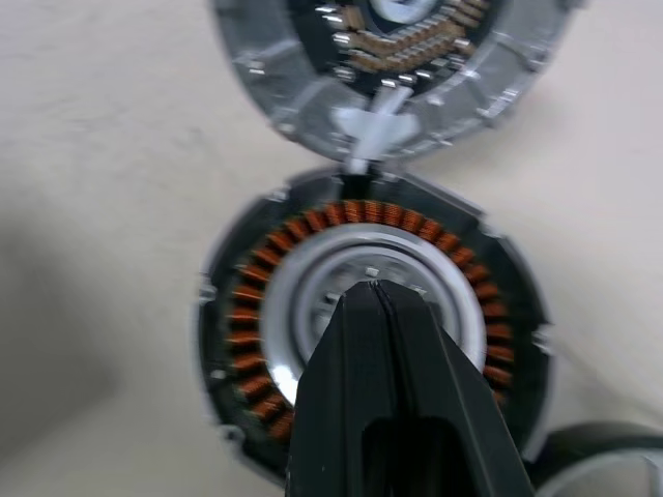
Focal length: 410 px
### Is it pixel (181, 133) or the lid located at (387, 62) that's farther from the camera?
pixel (181, 133)

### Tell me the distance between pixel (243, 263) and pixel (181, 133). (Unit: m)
0.070

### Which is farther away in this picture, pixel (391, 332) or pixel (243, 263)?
pixel (243, 263)

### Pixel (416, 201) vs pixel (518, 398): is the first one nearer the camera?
No

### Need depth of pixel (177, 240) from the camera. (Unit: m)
0.134

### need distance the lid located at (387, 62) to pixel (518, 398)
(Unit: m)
0.096

